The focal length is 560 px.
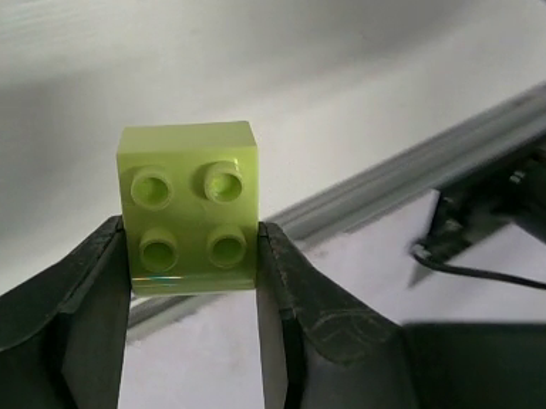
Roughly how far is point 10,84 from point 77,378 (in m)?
0.147

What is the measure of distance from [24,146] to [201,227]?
0.120 m

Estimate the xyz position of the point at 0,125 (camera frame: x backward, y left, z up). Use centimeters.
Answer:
(-20.5, 10.5, 3.0)

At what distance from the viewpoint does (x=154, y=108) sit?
0.244 meters

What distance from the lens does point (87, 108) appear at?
0.223 meters

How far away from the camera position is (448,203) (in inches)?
18.12

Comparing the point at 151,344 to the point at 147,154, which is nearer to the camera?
the point at 147,154

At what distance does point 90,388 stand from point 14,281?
0.179m

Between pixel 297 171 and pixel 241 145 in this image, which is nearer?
pixel 241 145

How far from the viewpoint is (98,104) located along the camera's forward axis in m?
0.225

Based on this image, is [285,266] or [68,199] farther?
[68,199]

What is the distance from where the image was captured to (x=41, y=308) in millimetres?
85

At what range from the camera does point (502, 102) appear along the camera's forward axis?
0.430 metres

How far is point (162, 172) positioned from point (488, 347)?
0.327 ft

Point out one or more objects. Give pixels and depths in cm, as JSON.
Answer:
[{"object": "yellow-green four-stud brick", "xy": [188, 208], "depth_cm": 13.2}]

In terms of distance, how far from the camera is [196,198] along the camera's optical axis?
0.132 meters

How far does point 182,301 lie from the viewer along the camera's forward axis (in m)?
0.340

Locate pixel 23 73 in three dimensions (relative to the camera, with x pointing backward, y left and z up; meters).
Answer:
(-0.199, 0.094, 0.049)
